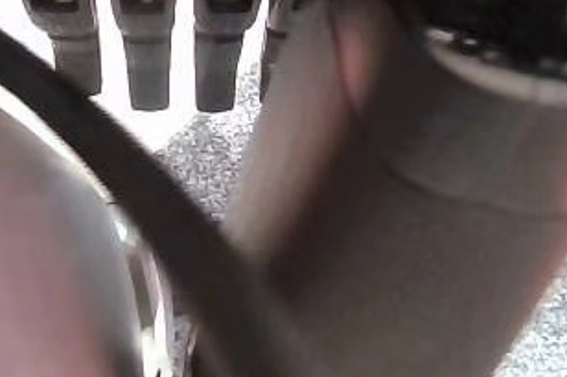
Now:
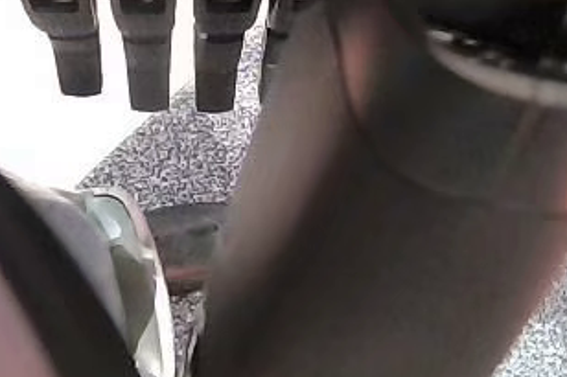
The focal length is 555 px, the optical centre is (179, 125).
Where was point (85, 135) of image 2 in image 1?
hidden
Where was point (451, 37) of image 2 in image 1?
on the gripper
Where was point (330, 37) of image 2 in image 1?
on the gripper
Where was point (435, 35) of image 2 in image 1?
on the gripper
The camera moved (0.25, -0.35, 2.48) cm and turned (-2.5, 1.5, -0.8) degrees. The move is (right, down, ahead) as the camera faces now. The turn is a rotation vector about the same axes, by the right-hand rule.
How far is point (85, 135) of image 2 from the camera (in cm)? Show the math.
In image 1: hidden, so can't triangulate
Depth ≈ 48.4 cm
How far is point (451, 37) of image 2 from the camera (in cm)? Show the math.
In image 1: it moves with the camera, so can't triangulate
Depth ≈ 5.6 cm
